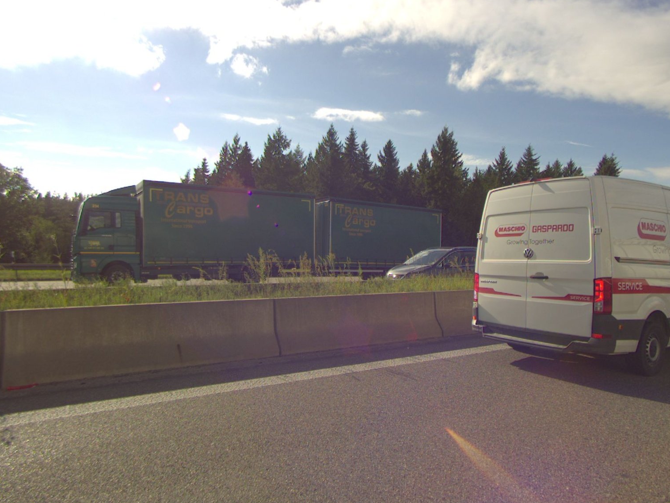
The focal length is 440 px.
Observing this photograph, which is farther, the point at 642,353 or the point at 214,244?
the point at 214,244

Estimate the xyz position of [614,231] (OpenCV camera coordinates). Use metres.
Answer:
(3.49, -0.25, 5.71)

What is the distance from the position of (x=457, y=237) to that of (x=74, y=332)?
17.2 feet

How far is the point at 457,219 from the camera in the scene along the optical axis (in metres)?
6.41

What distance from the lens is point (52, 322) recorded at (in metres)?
5.00

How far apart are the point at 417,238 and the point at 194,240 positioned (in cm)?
1257

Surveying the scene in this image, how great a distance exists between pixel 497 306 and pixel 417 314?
2741mm

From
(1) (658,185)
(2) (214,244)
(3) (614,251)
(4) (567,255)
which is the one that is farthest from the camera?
(2) (214,244)

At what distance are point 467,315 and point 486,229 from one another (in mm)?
1166

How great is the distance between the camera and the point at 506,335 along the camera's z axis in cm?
572

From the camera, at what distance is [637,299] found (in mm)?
5824

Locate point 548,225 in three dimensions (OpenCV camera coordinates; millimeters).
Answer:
(2533, -298, 5370)

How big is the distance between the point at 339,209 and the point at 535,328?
55.7 feet

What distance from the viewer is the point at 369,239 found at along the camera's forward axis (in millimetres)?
22600

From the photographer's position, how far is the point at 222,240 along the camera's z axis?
59.0ft

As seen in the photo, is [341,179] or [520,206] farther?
[341,179]

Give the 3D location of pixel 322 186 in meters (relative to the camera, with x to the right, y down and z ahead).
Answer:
(-2.21, -10.80, 74.95)

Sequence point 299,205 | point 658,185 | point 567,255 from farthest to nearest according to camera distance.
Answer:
point 299,205 > point 658,185 > point 567,255

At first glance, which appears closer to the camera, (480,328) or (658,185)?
(480,328)

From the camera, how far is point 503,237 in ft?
18.9

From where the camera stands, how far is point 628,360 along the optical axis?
5738 mm

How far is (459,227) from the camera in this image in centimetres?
637

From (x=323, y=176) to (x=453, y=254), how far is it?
6882cm
